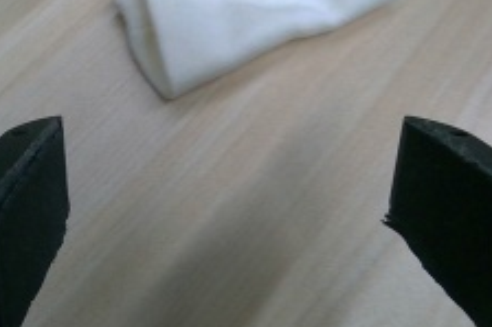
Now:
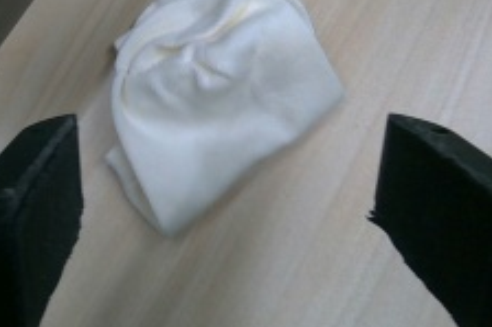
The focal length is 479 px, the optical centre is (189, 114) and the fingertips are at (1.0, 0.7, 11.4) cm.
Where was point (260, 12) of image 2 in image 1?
out of view
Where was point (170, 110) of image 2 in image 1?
out of view
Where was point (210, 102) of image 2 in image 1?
out of view
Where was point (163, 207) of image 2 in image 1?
[176, 62]
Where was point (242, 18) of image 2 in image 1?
out of view
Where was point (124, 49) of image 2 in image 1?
out of view
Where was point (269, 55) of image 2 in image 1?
out of view
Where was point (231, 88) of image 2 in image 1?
out of view
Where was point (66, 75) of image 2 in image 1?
out of view
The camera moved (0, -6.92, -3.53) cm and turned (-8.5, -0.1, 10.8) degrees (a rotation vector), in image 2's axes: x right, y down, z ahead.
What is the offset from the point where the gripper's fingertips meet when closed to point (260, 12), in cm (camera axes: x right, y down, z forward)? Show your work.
Same point in image 1: out of view, so can't triangulate
Estimated depth ≈ 17.3 cm
Right of the camera = (x - centre x) · depth / focal length = (260 - 189) · 17.3 / 479 = 2.6 cm
Down from the camera = (y - centre y) · depth / focal length = (12 - 114) · 17.3 / 479 = -3.7 cm
Offset = (right, down, depth) - fingertips = (2.6, -3.7, 17.3) - (1.0, 0.7, 11.4) = (1.6, -4.4, 5.9) cm
Between the fingers? no
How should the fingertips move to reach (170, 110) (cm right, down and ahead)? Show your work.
Same point in image 1: out of view, so can't triangulate
Estimated depth ≈ 17.7 cm
Right of the camera = (x - centre x) · depth / focal length = (170 - 189) · 17.7 / 479 = -0.7 cm
Down from the camera = (y - centre y) · depth / focal length = (110 - 114) · 17.7 / 479 = -0.1 cm
Offset = (right, down, depth) - fingertips = (-0.7, -0.1, 17.7) - (1.0, 0.7, 11.4) = (-1.7, -0.8, 6.3) cm
Between the fingers? no
